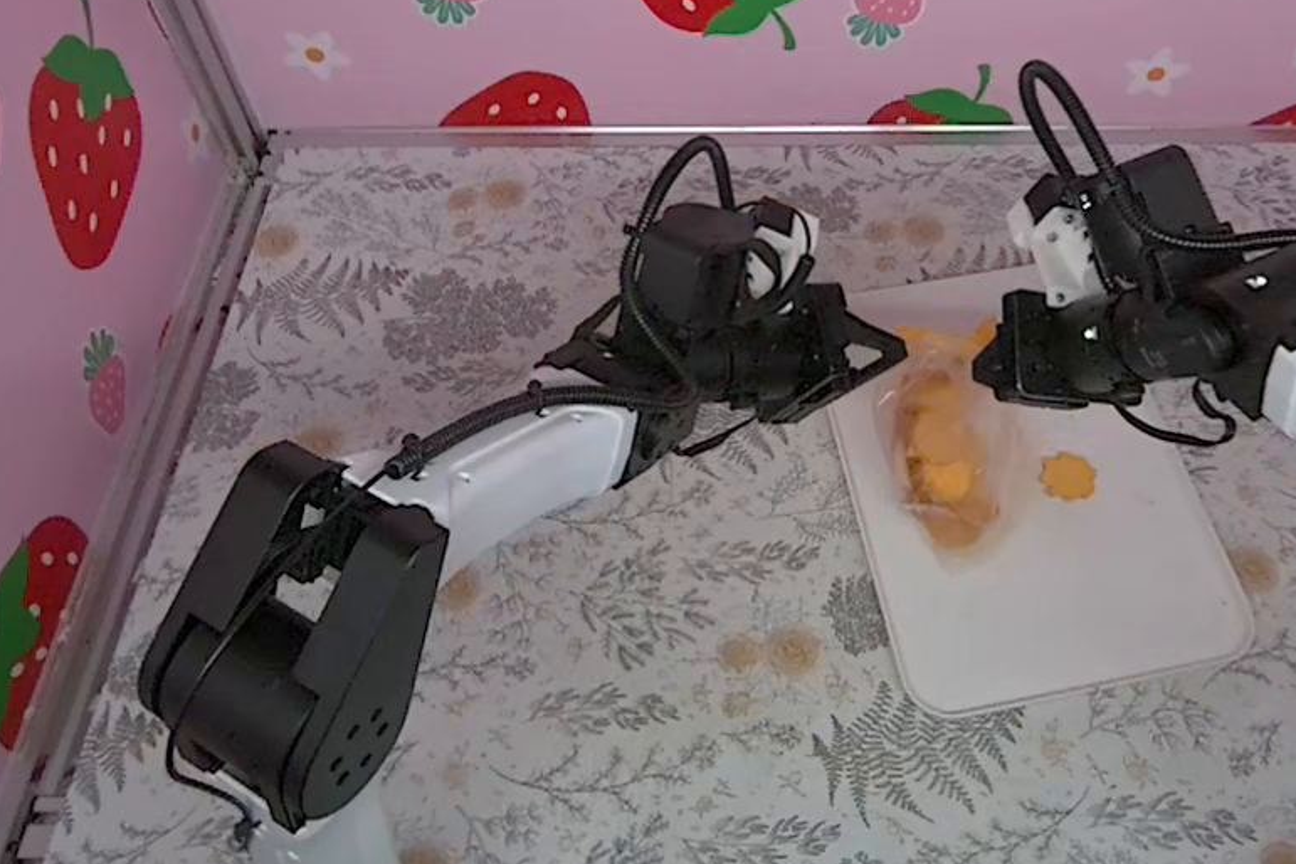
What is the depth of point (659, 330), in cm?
72.9
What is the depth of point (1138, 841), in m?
0.826
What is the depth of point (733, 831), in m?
0.829
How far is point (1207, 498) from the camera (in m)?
0.983
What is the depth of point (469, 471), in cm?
55.5
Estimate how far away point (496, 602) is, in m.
0.929
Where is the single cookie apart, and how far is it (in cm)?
(1066, 476), 99.0 cm
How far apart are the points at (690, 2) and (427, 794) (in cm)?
70.7
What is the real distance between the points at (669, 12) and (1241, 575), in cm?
69.7
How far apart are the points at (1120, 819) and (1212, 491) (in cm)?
27.5
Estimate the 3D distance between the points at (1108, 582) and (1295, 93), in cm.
59.2
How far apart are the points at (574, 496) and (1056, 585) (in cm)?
44.4
